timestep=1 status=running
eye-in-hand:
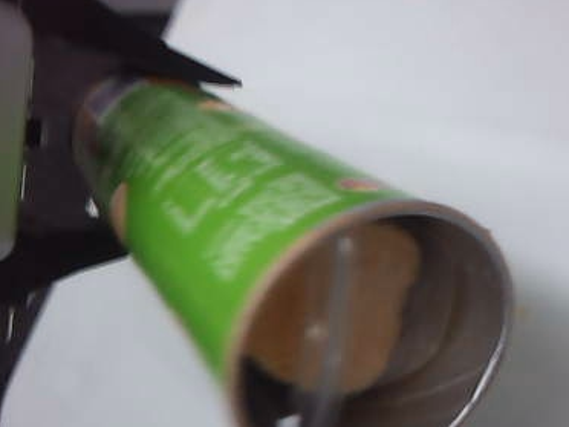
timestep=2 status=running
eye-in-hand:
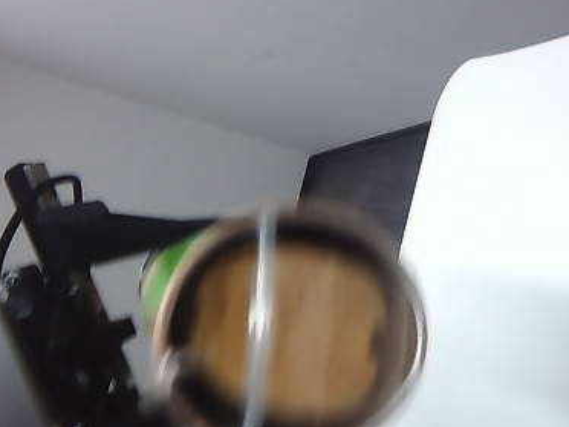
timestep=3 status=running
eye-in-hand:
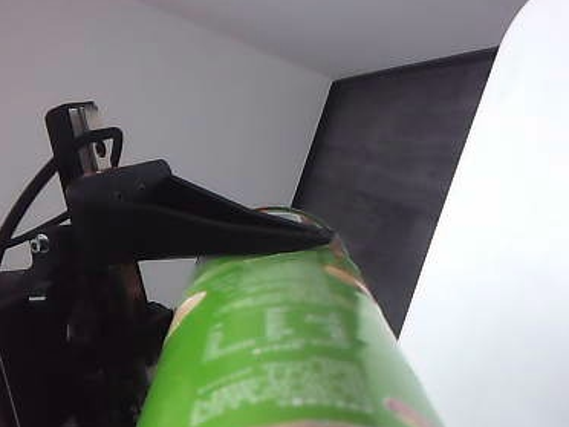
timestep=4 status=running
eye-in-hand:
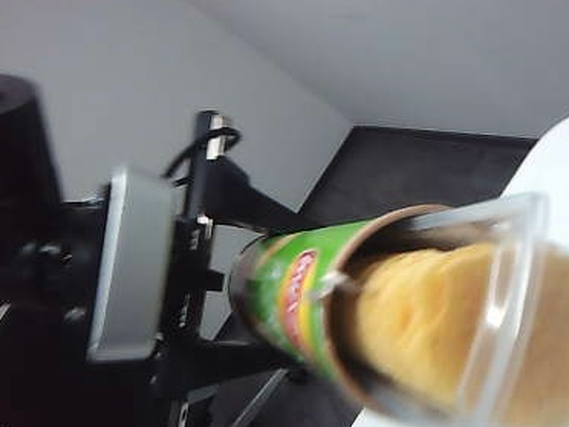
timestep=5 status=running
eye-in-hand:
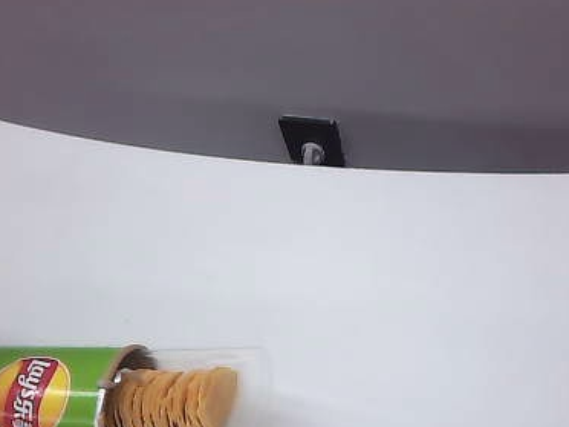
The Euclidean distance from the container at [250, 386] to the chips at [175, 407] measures 7.9 cm.
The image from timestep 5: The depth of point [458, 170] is 93.6 cm.
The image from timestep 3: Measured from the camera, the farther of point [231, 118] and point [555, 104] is point [231, 118].
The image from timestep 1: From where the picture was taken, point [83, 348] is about 50.3 cm away.
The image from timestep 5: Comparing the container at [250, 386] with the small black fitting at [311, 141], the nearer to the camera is the container.
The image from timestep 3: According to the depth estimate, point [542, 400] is 40.8 cm from the camera.
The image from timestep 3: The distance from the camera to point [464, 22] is 174.7 cm.
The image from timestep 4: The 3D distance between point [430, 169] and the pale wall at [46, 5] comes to 139.4 cm.
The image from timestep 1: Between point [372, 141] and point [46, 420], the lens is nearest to point [372, 141].
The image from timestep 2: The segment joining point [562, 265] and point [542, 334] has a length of 4.5 cm.
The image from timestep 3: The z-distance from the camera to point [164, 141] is 262.8 cm.
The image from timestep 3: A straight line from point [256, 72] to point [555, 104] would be 224.7 cm long.
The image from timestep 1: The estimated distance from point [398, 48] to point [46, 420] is 35.4 cm.
